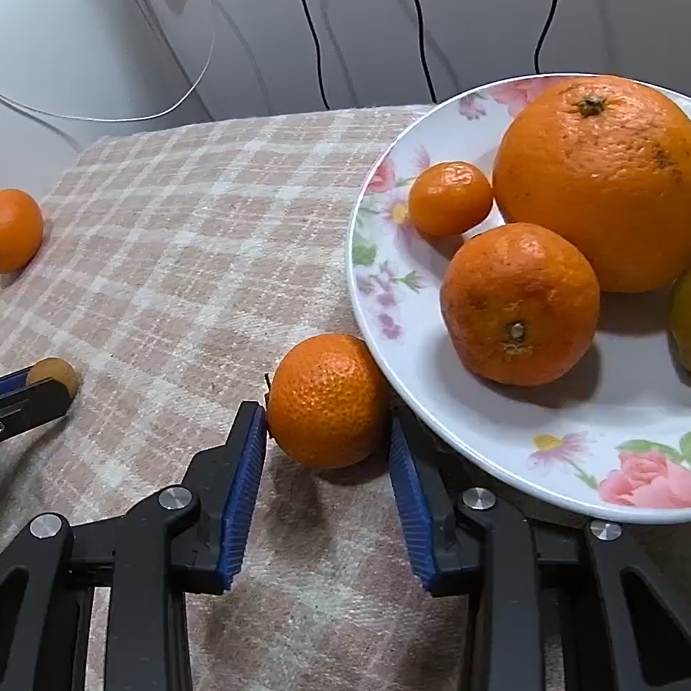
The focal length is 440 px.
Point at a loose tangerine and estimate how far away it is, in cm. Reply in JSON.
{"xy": [329, 401], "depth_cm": 10.3}
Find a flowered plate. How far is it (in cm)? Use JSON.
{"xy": [671, 496], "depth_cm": 6.1}
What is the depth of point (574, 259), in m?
0.082
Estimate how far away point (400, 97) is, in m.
0.416
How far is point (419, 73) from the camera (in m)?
0.383
